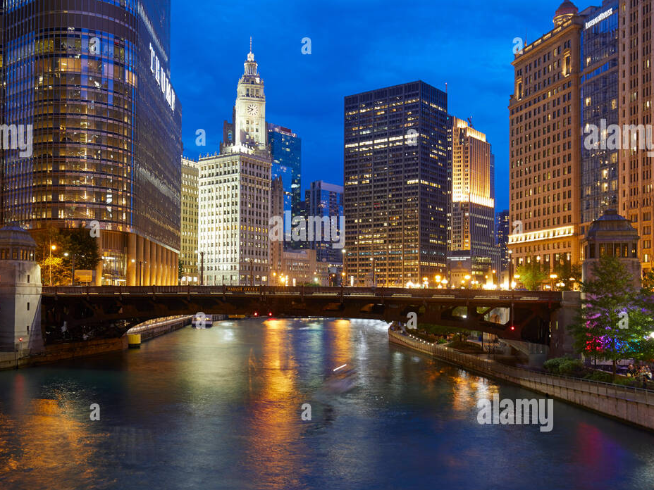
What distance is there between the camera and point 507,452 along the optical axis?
3740 cm

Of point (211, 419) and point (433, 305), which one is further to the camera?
point (433, 305)

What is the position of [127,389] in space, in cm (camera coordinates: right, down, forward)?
(-1862, 1355, 5878)

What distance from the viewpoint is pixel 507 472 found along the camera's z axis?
33336 millimetres

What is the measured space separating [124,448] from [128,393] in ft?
64.7

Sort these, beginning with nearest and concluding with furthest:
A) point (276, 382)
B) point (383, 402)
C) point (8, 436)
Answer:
point (8, 436) → point (383, 402) → point (276, 382)

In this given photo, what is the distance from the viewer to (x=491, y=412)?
48.4 m

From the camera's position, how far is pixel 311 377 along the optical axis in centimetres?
6867

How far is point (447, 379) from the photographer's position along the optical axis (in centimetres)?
6669

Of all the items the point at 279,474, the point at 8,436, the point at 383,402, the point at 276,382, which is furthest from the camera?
the point at 276,382

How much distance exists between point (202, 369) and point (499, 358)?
34606 millimetres

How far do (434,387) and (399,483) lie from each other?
30.2 meters

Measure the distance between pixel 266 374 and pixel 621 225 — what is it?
130ft

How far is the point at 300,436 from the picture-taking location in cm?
4110

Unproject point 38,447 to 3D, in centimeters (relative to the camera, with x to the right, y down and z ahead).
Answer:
(-1741, 1222, 3765)

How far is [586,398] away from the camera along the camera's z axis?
47355 mm

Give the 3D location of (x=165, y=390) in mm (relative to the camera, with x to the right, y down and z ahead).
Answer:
(-15030, 13521, 58486)

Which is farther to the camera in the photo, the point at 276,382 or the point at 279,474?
the point at 276,382

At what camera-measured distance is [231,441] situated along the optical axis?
130 ft

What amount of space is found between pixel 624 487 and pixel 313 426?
65.6ft

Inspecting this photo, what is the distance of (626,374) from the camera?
49.9 metres

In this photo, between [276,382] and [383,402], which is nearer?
[383,402]

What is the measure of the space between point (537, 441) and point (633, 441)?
5.57m
